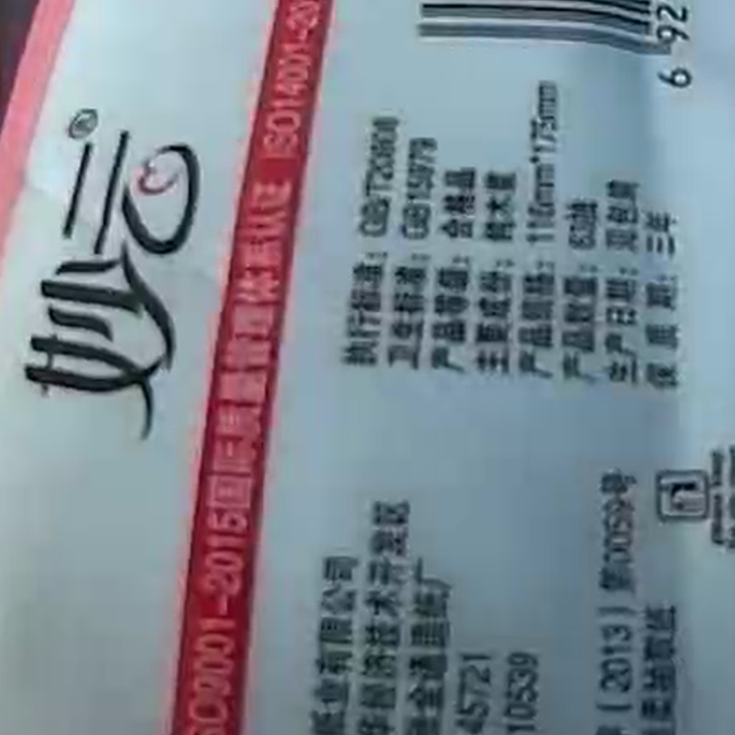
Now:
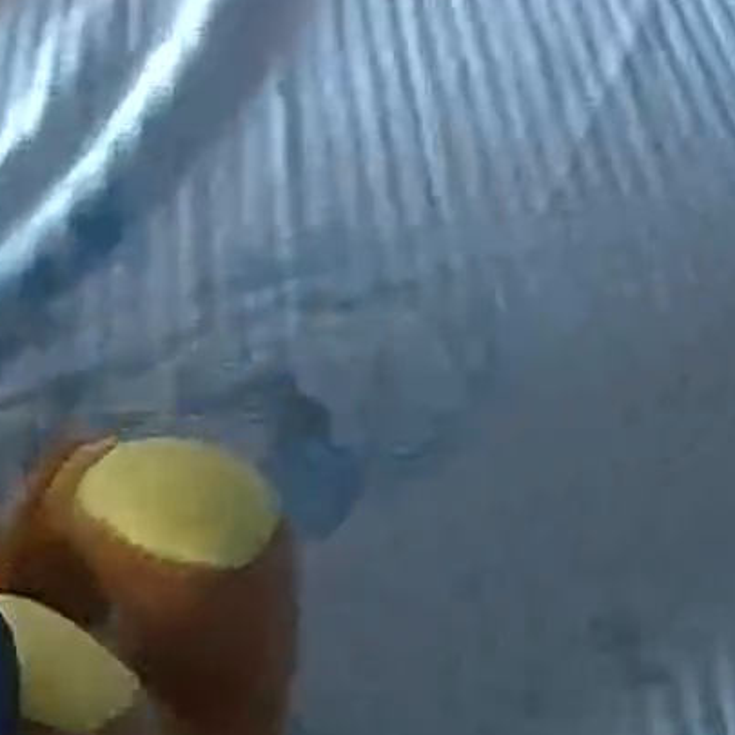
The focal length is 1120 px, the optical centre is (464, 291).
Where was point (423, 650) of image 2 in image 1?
hidden
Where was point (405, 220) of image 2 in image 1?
out of view
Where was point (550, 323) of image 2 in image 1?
out of view
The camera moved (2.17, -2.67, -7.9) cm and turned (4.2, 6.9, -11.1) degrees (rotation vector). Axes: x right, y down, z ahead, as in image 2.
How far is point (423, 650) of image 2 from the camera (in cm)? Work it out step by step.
In image 1: hidden, so can't triangulate
Depth ≈ 22.2 cm
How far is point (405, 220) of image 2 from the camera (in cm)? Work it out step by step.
In image 1: out of view, so can't triangulate
Depth ≈ 28.6 cm
